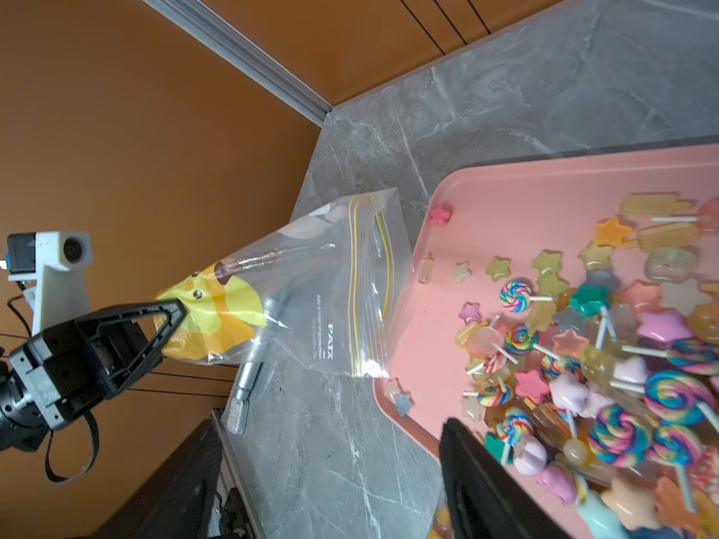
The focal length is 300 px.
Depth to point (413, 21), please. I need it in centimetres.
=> 44.6 centimetres
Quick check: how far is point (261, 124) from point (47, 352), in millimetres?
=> 585 millimetres
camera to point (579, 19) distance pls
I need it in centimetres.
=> 32.1 centimetres
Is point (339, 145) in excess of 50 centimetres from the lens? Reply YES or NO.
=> YES
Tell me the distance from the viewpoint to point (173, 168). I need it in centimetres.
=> 56.6 centimetres
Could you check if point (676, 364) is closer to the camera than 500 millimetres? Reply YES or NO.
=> YES
